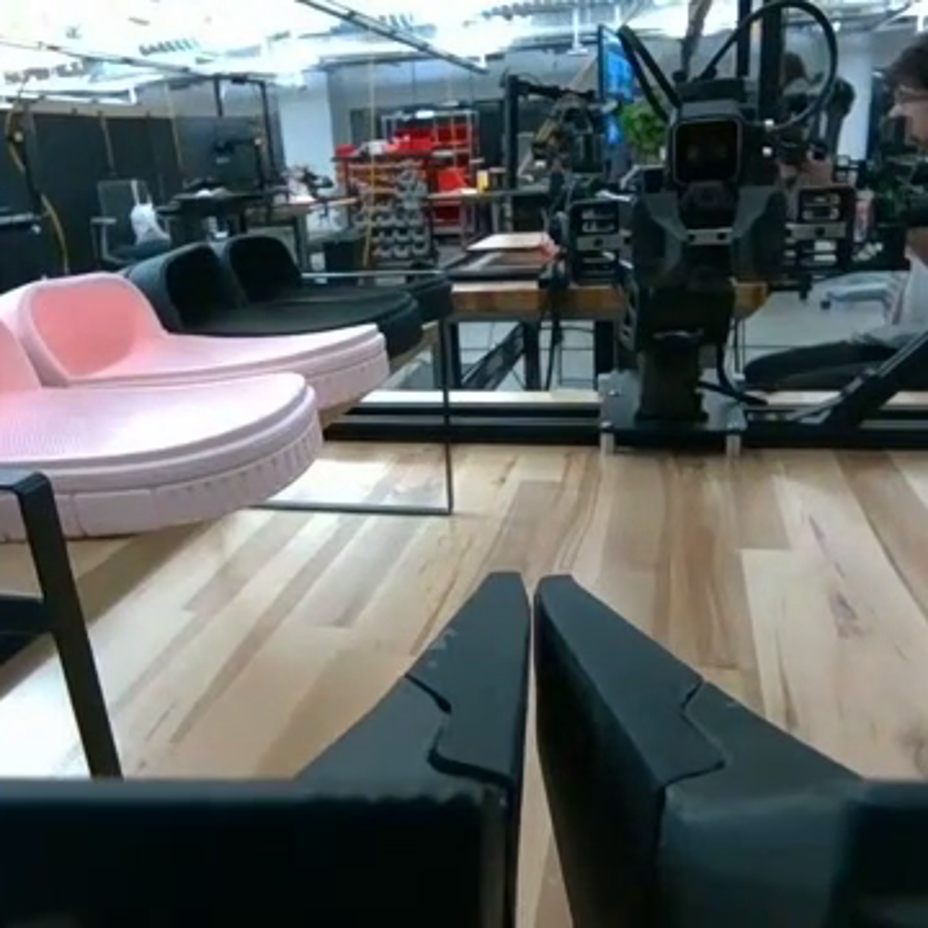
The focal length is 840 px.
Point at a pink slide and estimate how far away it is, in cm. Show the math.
Location: (83, 323)
Edges: (7, 323), (384, 355)
Size in the image = √((384 − 7)² + (355 − 323)²) = 378 px
True size ≈ 15.0 cm
Distance = focal length × true size / size in the image = 840 × 15.0 / 378 = 33.3 cm
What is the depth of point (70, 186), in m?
4.336
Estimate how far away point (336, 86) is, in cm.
450.4
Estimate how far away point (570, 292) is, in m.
1.807
